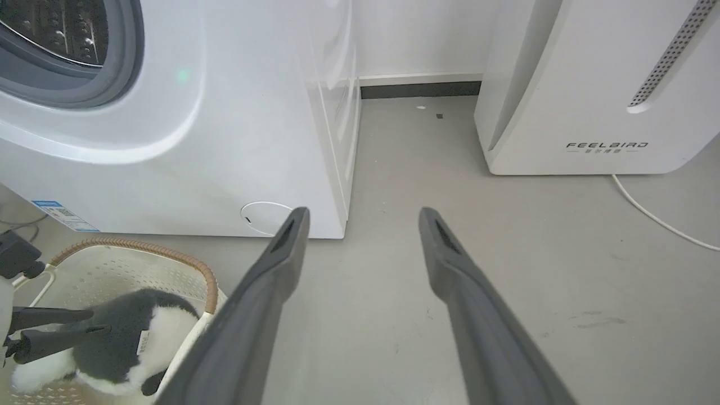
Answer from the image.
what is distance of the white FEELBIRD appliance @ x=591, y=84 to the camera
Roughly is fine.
approximately 40 centimeters
